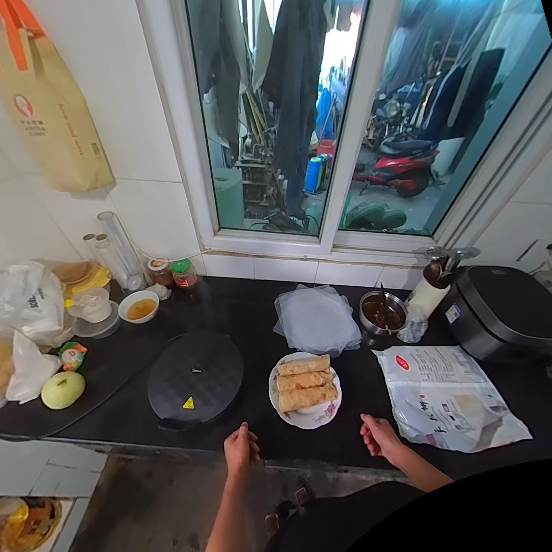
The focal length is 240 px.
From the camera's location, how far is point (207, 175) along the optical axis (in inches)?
29.24

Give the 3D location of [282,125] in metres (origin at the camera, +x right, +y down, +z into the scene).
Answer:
(0.037, -0.825, 1.302)

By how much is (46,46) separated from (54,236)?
593 mm

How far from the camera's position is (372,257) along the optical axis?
3.006 feet

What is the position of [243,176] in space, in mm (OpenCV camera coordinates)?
(-342, -1051, 2505)

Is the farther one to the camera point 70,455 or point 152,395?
point 70,455

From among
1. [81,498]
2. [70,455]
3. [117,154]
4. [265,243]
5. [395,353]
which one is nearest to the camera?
[117,154]

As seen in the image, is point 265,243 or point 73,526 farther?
point 73,526

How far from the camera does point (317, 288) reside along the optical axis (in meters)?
0.95

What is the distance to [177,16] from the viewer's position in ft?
1.64

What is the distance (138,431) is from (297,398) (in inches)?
36.94

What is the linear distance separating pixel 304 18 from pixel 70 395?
1.65m

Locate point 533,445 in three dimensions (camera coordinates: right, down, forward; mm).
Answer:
(632, 417, 582)

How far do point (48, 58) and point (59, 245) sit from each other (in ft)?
2.00

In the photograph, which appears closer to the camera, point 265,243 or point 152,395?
point 152,395

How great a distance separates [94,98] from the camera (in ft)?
1.94

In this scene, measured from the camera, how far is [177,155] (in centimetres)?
67.6

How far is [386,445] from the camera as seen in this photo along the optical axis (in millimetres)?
558

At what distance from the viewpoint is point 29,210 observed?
0.78 metres

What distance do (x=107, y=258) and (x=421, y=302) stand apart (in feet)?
3.73

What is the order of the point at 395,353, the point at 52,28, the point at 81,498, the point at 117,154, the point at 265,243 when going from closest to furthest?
1. the point at 52,28
2. the point at 117,154
3. the point at 395,353
4. the point at 265,243
5. the point at 81,498

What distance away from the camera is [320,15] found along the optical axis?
1187 millimetres

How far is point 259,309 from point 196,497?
99.7 centimetres
